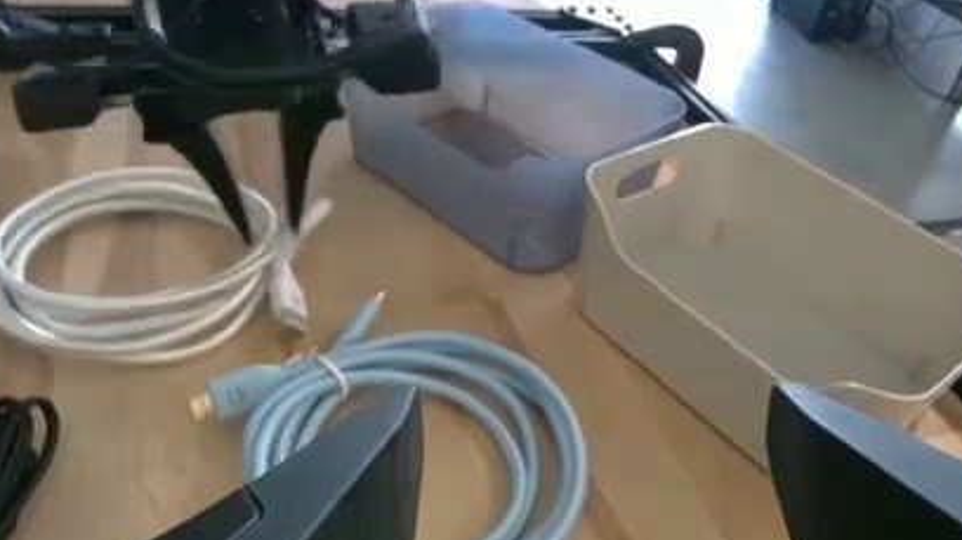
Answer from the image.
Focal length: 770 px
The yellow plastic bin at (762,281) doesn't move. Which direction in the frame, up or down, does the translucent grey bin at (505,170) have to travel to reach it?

Down

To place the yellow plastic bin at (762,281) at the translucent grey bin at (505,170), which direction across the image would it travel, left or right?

Left

